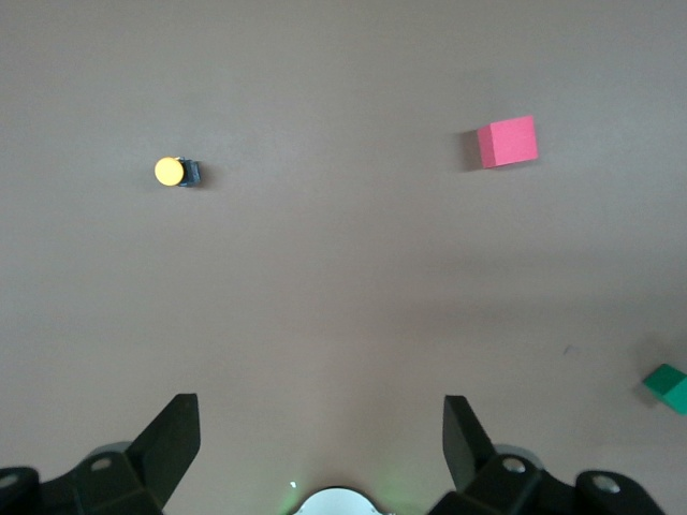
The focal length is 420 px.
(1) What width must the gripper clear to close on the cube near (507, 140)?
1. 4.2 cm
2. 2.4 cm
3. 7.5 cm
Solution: 3
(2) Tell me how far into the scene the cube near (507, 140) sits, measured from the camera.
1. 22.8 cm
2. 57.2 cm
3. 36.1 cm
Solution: 2
